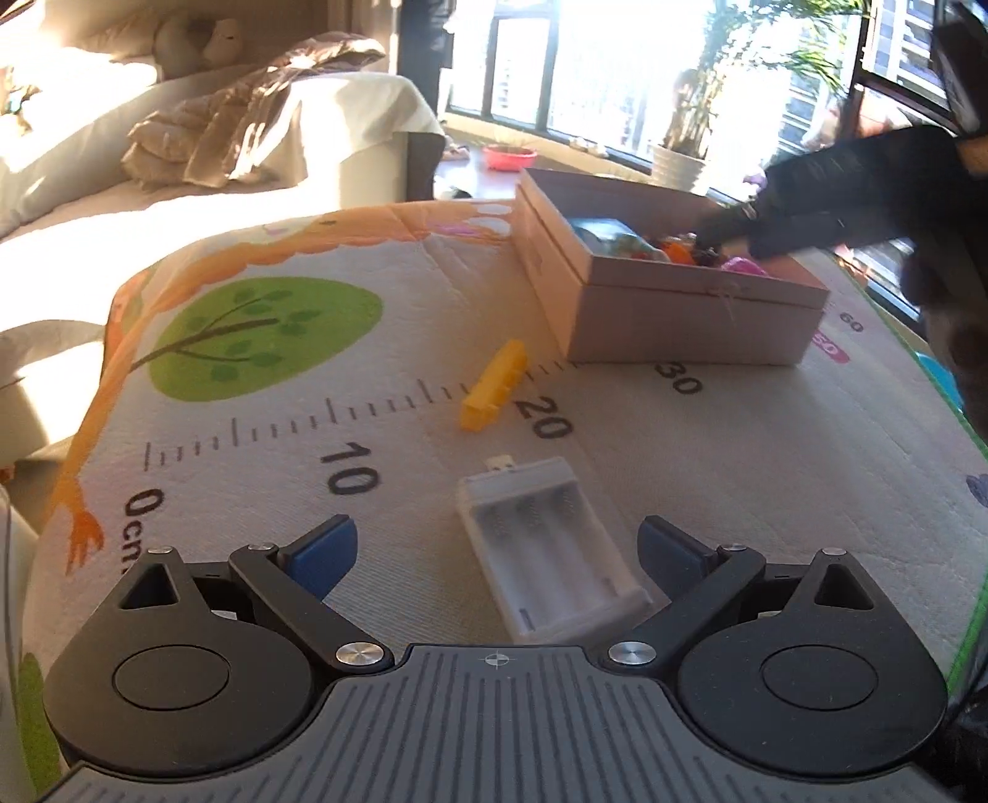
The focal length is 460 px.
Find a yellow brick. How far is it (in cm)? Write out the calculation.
Location: (494, 385)
Edges: (479, 376), (510, 398)
Span in pixels = √((510 - 479)² + (398 - 376)²) = 38 px
Physical span ≈ 2.0 cm
Depth = focal length × physical span / span in pixels = 460 × 2.0 / 38 = 24.2 cm
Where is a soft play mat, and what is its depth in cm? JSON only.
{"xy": [771, 469], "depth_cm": 22.1}
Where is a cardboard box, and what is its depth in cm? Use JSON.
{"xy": [691, 322], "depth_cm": 26.0}
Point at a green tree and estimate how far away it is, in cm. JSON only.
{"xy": [266, 336], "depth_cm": 26.1}
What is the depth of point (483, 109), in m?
3.178
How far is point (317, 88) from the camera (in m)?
0.667
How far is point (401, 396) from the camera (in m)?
0.235
